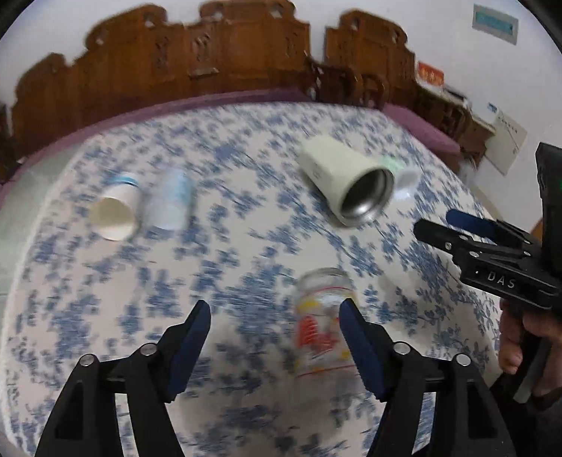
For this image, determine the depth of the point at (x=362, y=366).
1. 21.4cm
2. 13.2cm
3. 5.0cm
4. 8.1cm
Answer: 4
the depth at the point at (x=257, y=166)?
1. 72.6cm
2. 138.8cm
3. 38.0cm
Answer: 3
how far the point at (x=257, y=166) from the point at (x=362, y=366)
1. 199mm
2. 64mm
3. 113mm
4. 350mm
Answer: 4
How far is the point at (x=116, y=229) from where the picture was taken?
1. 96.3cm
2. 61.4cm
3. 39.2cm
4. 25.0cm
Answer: 4
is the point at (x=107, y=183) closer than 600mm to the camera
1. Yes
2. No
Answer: 1
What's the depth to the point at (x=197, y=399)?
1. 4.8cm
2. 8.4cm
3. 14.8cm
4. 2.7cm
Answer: 3
